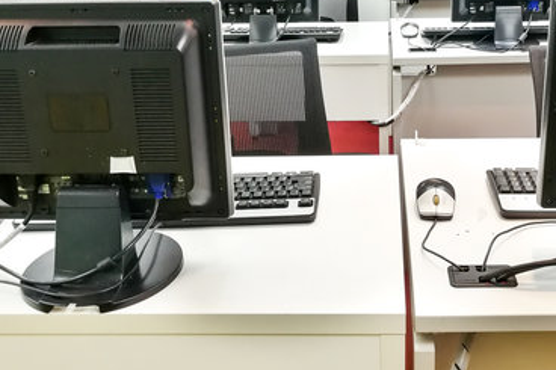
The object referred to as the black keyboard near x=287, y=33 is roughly 1.3 ft long.
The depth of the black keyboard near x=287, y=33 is 11.3 ft.
